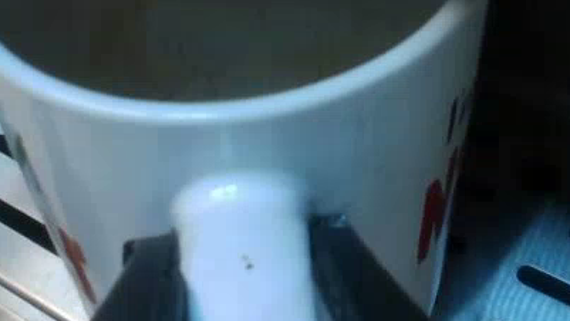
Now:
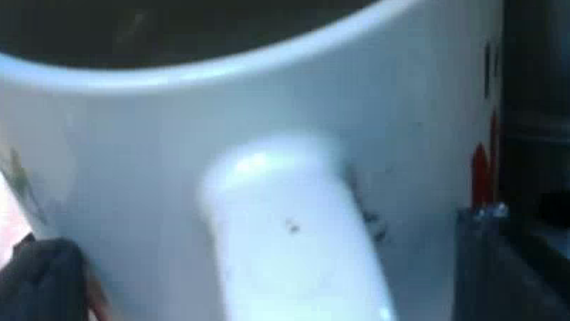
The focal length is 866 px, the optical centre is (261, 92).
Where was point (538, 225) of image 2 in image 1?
[511, 183]
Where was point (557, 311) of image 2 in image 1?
on the gripper
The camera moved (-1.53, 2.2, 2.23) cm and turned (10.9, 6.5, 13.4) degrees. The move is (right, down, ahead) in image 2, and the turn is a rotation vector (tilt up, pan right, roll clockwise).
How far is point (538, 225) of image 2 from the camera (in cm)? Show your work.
Same point in image 1: (511, 183)
Lens distortion: small
With the camera's turn undone = (511, 183) rotated by (-10.9, -6.5, -13.4) degrees = (448, 298)
Disparity in x = 448 - 538 = -90 px
Pixels from centre = 448 - 261 = 187 px
Depth = (focal length × move right - pixels from centre × move ahead) / disparity = (866 × (-1.53) - 187 × 2.23) / (-90) = (-1324.98 - 417.01) / (-90) = -1741.99 / (-90) = 19.4 cm
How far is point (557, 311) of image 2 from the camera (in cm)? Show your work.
Same point in image 1: it moves with the camera, so can't triangulate
Depth by eye ≈ 8.8 cm
